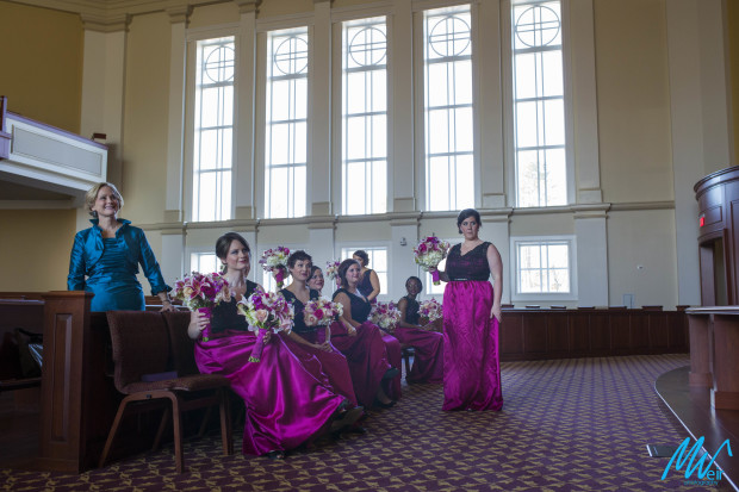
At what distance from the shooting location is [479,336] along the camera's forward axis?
555cm

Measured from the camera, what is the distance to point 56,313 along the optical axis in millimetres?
3811

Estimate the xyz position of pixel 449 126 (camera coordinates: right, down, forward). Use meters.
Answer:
(1.86, -2.76, 14.32)

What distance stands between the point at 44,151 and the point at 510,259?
10.4 metres

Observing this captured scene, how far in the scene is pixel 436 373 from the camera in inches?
306

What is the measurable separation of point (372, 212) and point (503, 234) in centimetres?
313

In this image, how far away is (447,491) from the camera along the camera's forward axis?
3143 millimetres

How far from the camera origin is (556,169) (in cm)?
1369

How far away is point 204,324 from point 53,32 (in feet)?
49.2

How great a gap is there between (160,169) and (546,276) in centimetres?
981

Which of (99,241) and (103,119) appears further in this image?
(103,119)

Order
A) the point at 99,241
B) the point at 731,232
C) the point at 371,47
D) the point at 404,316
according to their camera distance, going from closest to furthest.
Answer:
the point at 99,241, the point at 404,316, the point at 731,232, the point at 371,47

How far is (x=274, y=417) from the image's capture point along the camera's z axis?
4008 millimetres

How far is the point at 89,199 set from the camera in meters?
4.36

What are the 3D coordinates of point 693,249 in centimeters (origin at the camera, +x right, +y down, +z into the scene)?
(648, 7, 1238)

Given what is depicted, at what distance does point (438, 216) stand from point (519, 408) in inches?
334

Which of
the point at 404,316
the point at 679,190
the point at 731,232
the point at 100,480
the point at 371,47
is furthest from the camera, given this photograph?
the point at 371,47

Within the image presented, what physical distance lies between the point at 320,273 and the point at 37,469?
306 cm

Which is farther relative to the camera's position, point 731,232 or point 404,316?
point 731,232

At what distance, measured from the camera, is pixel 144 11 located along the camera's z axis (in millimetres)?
16203

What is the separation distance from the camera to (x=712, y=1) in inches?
498

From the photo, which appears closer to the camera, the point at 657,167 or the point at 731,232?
the point at 731,232

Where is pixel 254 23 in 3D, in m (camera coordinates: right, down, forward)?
(-2.86, -5.55, 15.40)
